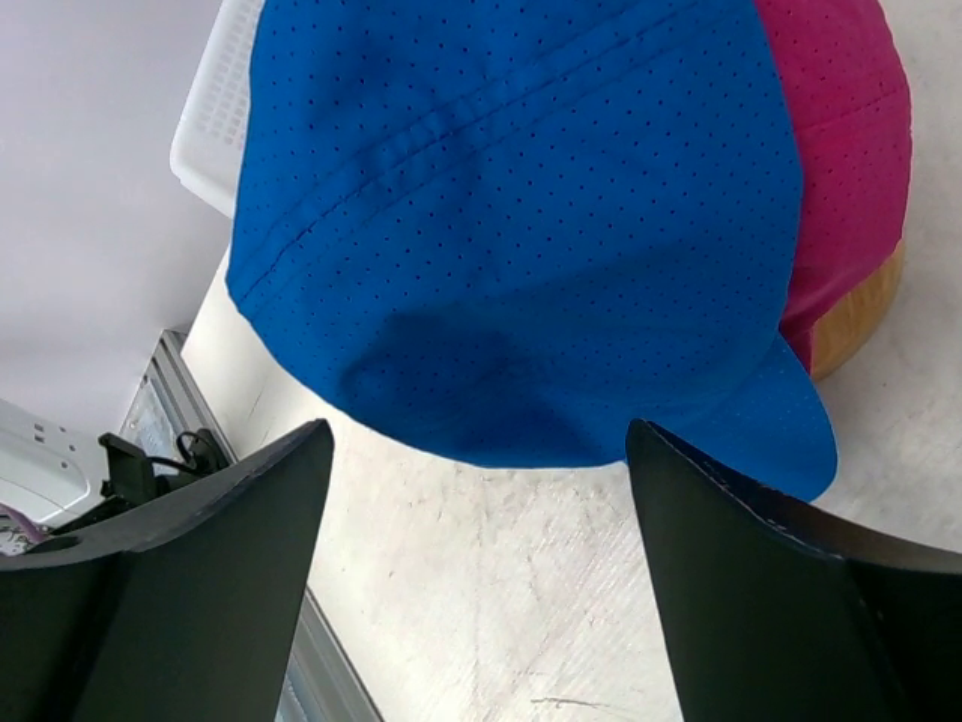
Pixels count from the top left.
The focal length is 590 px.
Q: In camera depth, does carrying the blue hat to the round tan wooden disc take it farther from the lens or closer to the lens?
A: farther
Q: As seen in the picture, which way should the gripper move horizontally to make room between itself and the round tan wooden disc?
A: left
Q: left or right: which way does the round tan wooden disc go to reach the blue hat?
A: left
